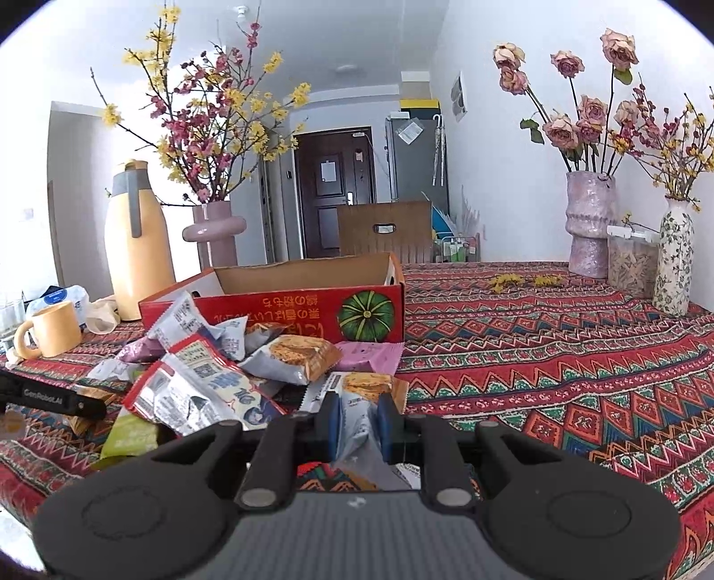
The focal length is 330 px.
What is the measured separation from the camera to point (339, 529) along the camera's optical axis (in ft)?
0.16

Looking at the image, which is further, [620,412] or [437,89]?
[437,89]

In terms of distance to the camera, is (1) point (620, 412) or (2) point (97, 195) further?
(2) point (97, 195)

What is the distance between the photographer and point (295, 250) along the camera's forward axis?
4.34 m

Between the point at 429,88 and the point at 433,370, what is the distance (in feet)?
13.14

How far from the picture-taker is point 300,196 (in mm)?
4619

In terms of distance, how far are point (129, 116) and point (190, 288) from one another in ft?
11.66

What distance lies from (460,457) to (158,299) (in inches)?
17.16

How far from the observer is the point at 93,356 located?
0.38 meters

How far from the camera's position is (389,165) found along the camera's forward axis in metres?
2.98

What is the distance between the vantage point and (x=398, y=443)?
0.09 metres

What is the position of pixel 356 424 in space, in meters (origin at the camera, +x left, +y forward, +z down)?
(0.001, 0.118, 0.038)

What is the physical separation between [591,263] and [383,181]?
167.01 inches

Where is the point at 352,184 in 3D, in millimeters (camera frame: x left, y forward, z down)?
(78, 4598, -2020)

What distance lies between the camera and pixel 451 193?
9.271ft

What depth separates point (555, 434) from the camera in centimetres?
19.1

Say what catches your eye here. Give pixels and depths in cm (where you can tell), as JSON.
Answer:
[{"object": "box", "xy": [286, 308], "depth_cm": 33.7}, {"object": "jar", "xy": [632, 263], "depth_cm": 44.1}, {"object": "grey snack packet", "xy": [362, 402]}]

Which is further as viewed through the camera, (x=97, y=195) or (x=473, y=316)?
(x=97, y=195)
